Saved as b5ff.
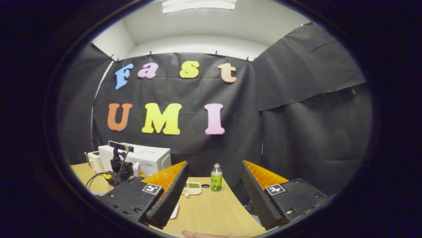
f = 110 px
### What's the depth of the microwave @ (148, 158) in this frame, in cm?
39.6 centimeters

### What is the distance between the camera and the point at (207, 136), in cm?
84.1 centimeters

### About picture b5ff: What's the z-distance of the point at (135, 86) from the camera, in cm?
79.0 centimeters

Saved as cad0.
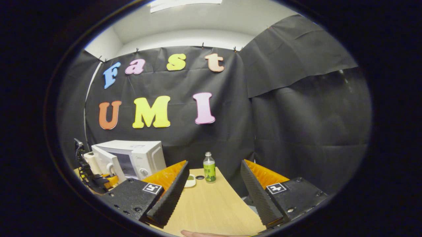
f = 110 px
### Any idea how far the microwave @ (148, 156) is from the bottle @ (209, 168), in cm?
29.9 centimeters

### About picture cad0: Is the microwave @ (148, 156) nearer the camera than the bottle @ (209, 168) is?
yes

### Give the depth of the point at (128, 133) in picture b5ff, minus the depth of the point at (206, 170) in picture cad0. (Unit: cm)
23.5 centimeters

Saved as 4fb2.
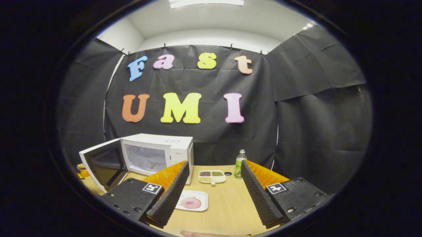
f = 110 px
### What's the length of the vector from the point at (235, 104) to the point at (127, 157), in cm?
91.5 centimeters

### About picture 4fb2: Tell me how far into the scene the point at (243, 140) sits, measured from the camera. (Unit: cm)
88.6 centimeters

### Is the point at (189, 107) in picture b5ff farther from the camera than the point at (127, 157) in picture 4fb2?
yes

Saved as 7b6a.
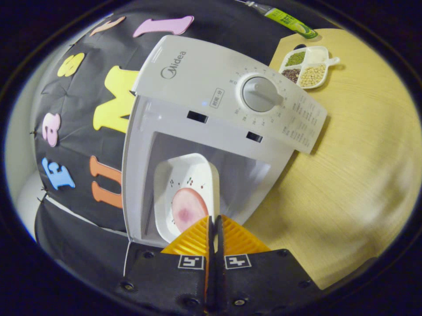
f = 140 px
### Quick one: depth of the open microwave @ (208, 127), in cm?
13.8 centimeters

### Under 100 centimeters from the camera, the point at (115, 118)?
yes

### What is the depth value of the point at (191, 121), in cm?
13.3 centimeters

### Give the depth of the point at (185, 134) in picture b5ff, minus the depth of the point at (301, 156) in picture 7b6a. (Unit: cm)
63.5 centimeters

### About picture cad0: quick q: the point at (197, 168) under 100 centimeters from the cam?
yes

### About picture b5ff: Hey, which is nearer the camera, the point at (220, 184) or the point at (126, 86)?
the point at (220, 184)

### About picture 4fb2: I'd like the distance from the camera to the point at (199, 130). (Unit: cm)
85.4 centimeters

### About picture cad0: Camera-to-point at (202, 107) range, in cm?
84.2 centimeters

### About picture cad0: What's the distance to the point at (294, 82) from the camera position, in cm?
47.2 centimeters

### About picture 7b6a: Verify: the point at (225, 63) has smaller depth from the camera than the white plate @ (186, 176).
yes

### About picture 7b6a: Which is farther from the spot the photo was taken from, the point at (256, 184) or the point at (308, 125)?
the point at (256, 184)

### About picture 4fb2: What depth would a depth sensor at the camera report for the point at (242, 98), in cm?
88.3 centimeters

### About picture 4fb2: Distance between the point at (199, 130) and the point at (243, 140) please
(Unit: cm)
40.1 centimeters

